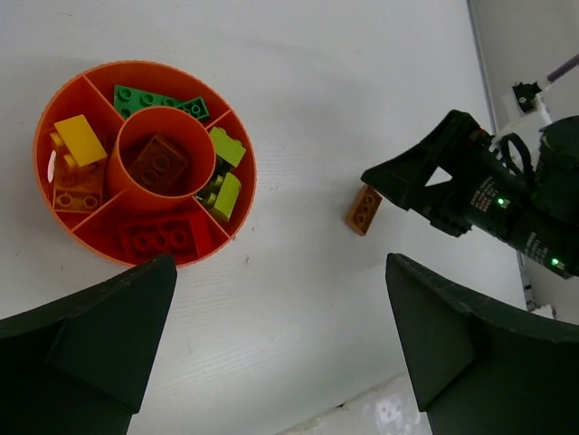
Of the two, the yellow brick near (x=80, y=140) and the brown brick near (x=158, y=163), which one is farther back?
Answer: The brown brick.
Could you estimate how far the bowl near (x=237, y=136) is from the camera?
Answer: 28.8 centimetres.
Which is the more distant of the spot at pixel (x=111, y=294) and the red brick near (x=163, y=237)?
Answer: The red brick near (x=163, y=237).
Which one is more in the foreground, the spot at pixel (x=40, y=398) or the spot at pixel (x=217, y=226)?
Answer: The spot at pixel (x=40, y=398).
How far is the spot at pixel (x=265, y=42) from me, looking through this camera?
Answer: 42.5 centimetres.
